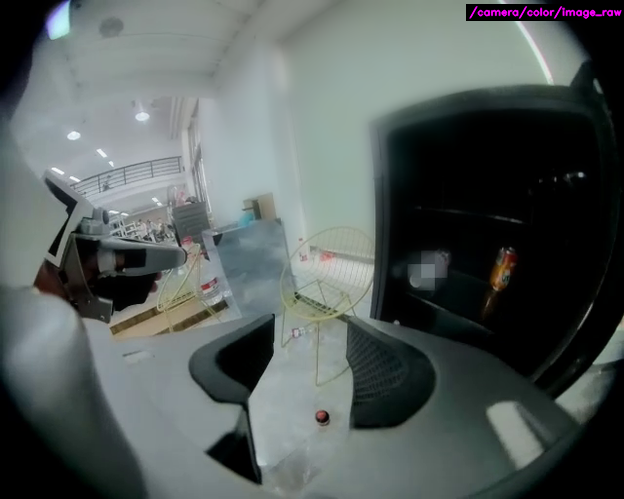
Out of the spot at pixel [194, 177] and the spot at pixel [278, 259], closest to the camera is the spot at pixel [278, 259].
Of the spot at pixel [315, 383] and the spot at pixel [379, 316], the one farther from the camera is the spot at pixel [315, 383].
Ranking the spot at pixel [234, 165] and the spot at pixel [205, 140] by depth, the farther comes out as the spot at pixel [205, 140].
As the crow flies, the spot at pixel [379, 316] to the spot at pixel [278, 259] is 95.8 centimeters.
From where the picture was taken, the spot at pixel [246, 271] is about 99.4 centimeters away.
